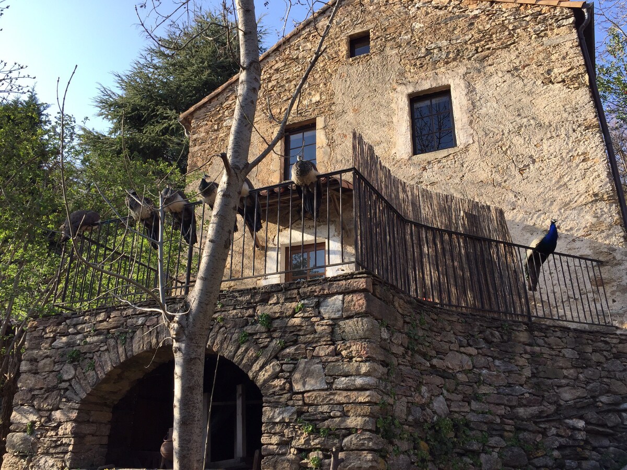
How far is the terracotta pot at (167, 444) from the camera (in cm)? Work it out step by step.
Edge pixels: (169, 428), (169, 460)
Real size ≈ 34.4 cm
Apparent size = 460 − 428 = 32 px
Focal length ≈ 520 px
Depth = focal length × real size / apparent size = 520 × 34.4 / 32 = 559.0 cm
